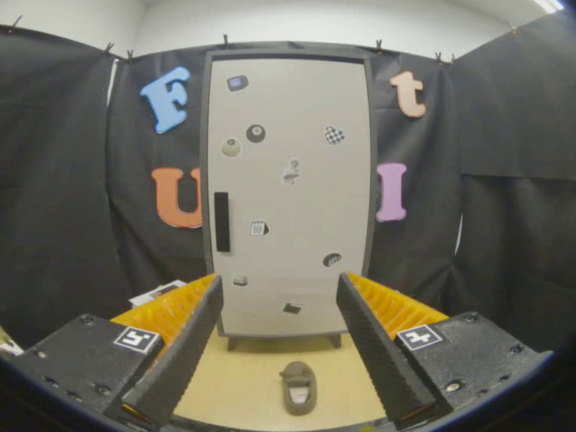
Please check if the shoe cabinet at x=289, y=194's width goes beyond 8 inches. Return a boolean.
True
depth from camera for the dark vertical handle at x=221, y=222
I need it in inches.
20.8 inches
